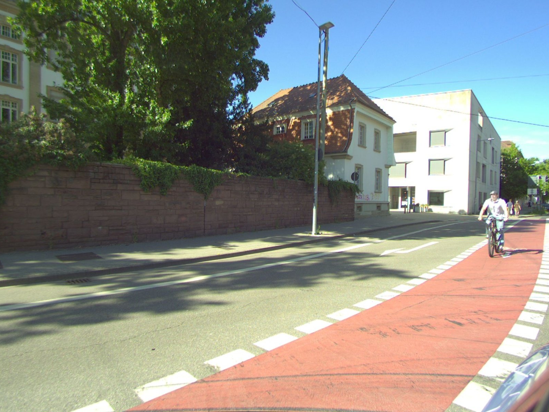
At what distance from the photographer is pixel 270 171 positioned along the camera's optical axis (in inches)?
706

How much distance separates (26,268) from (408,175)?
43.7m

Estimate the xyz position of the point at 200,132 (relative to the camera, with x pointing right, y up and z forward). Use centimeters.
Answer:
(-341, 326, 1555)

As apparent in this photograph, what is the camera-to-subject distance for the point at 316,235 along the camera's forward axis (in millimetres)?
14329

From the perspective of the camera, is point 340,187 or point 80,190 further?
point 340,187

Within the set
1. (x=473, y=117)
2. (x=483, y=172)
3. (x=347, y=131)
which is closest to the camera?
(x=347, y=131)

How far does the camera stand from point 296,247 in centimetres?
1158

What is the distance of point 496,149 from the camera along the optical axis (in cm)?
5663

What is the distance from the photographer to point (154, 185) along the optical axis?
10.9 m

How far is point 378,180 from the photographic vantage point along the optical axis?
95.6ft

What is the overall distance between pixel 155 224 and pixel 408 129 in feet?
131

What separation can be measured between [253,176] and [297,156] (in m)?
4.09

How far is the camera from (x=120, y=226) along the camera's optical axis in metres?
10.2

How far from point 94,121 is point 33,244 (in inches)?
235

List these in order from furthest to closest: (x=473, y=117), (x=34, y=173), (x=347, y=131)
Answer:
1. (x=473, y=117)
2. (x=347, y=131)
3. (x=34, y=173)

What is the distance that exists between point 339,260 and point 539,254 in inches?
234

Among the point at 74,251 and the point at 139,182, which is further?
the point at 139,182

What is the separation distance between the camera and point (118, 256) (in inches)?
329

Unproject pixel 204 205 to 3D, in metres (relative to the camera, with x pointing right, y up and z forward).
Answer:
(-2.64, 0.02, 12.70)

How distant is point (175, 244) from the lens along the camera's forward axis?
10448 mm

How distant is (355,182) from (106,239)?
669 inches

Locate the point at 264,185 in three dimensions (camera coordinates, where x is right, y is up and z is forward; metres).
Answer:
(-0.47, 0.91, 15.49)

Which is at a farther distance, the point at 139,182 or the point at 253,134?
the point at 253,134
